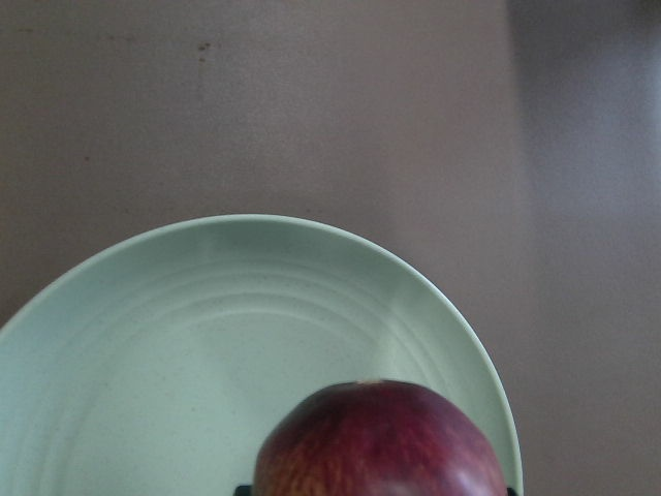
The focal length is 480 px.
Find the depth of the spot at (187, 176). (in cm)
I'd say 21.5 cm.

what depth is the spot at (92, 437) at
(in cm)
18.9 cm.

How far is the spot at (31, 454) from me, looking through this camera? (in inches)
7.0 in, roughly.

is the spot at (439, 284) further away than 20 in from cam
nope

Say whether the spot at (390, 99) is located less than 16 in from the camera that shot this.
yep

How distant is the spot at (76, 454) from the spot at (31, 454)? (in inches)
They're about 0.6 in apart.

